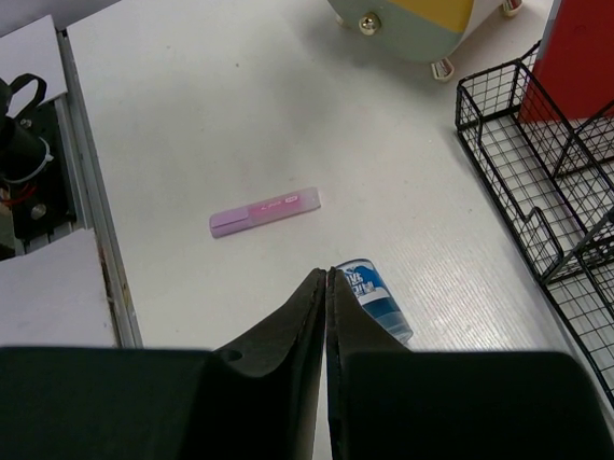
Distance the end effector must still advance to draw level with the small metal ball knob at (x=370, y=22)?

~0.370 meters

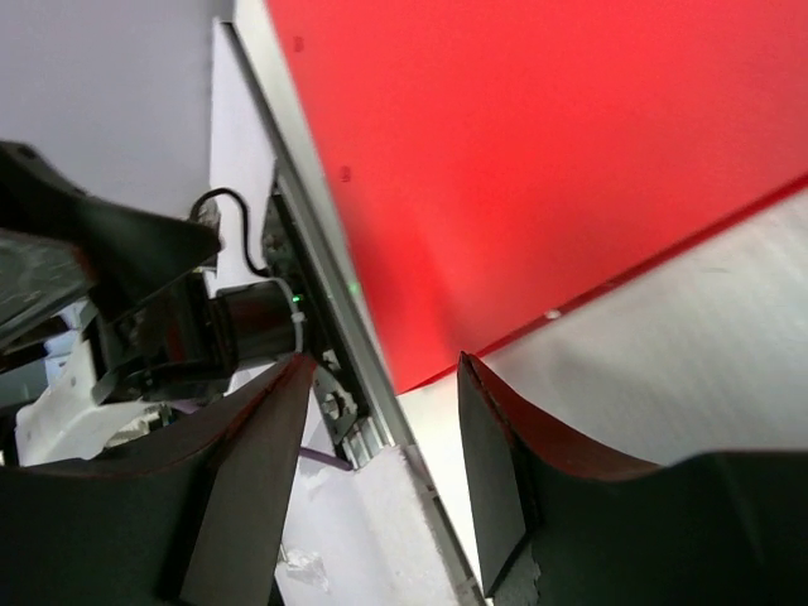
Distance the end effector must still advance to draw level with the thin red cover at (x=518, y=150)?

~0.057 meters

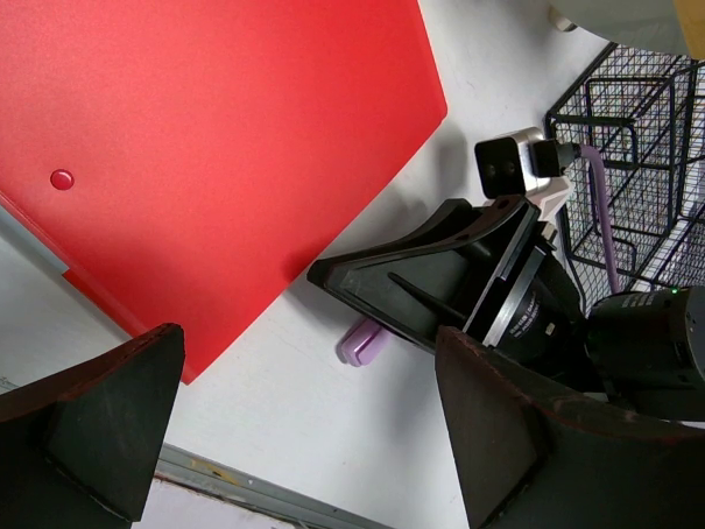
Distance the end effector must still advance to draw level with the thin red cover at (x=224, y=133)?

~0.108 meters

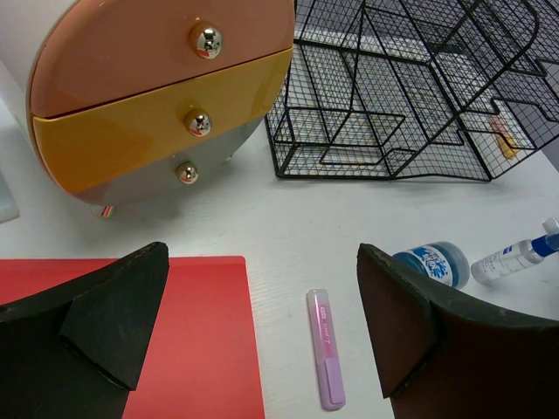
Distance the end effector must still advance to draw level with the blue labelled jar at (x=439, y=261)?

~0.122 meters

